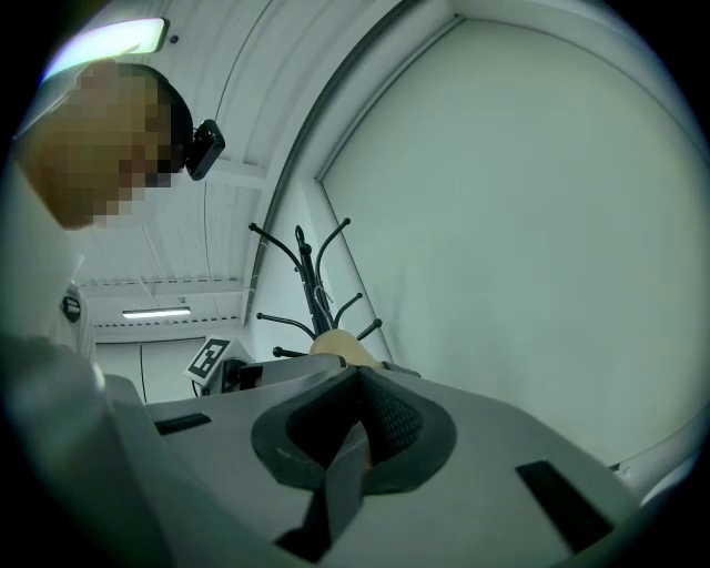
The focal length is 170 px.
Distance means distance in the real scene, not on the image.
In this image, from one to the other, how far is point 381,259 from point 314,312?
45.9cm

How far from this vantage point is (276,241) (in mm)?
429

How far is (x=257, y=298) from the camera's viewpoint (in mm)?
2329

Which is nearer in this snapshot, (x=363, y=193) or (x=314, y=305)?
(x=314, y=305)

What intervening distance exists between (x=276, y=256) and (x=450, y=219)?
1.437 metres

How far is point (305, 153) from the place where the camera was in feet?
3.251

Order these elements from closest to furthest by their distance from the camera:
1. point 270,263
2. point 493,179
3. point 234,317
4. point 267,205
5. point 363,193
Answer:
point 493,179 → point 363,193 → point 267,205 → point 270,263 → point 234,317

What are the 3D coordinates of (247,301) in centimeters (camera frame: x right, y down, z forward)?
(-197.2, 33.3, 273.0)

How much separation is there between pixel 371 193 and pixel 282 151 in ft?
2.663

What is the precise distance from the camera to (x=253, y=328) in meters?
2.976

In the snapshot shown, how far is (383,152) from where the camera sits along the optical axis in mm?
725

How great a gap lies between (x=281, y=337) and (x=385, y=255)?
4.461 feet

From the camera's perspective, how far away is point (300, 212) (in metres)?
1.025

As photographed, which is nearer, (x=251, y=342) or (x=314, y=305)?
(x=314, y=305)

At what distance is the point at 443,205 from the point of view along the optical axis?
0.536 metres

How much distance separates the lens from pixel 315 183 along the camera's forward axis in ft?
3.723

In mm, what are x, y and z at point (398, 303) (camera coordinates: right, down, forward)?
(179, 87, 693)

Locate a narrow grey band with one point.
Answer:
(330,488)
